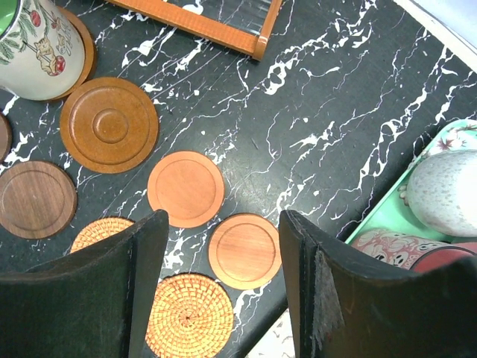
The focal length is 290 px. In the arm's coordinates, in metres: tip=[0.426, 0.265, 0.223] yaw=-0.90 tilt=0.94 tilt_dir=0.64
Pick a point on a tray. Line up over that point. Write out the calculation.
Tray: at (391, 215)
Where the gripper would land: (221, 206)
Error right in the image ≈ 0.212 m
Error up in the image ≈ -0.013 m
Image right, in the arm's axes = (cos(yaw), sin(yaw)) = (cos(-0.90), sin(-0.90)) = (0.622, -0.783)
Image up, in the arm's axes = (-sin(yaw), cos(yaw)) = (0.783, 0.622)
Move = error right × image right + error up × image up = 0.212 × (0.622, -0.783) + (-0.013) × (0.783, 0.622) = (0.122, -0.174) m
Goal = tip + move = (0.426, 0.265) + (0.122, -0.174) = (0.548, 0.091) m
Distance to move = √(0.122² + (-0.174)²) = 0.213 m
Lined up before moving (within 0.02 m)? 0.213 ≥ 0.02, so no
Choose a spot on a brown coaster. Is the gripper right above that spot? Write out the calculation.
Brown coaster: at (37, 192)
Where the gripper would land: (221, 206)
Error right in the image ≈ -0.208 m
Error up in the image ≈ 0.017 m
Image right, in the arm's axes = (cos(yaw), sin(yaw)) = (cos(-0.90), sin(-0.90)) = (0.622, -0.783)
Image up, in the arm's axes = (-sin(yaw), cos(yaw)) = (0.783, 0.622)
Move = error right × image right + error up × image up = -0.208 × (0.622, -0.783) + 0.017 × (0.783, 0.622) = (-0.116, 0.173) m
Goal = tip + move = (0.426, 0.265) + (-0.116, 0.173) = (0.310, 0.438) m
Distance to move = √((-0.116)² + 0.173²) = 0.208 m
Lined up (within 0.02 m)? 0.208 ≥ 0.02, so no
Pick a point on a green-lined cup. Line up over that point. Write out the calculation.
Green-lined cup: at (42, 48)
Where the gripper would land: (221, 206)
Error right in the image ≈ -0.159 m
Error up in the image ≈ 0.141 m
Image right, in the arm's axes = (cos(yaw), sin(yaw)) = (cos(-0.90), sin(-0.90)) = (0.622, -0.783)
Image up, in the arm's axes = (-sin(yaw), cos(yaw)) = (0.783, 0.622)
Move = error right × image right + error up × image up = -0.159 × (0.622, -0.783) + 0.141 × (0.783, 0.622) = (0.012, 0.212) m
Goal = tip + move = (0.426, 0.265) + (0.012, 0.212) = (0.438, 0.477) m
Distance to move = √(0.012² + 0.212²) = 0.212 m
Lined up before moving (within 0.02 m)? 0.212 ≥ 0.02, so no
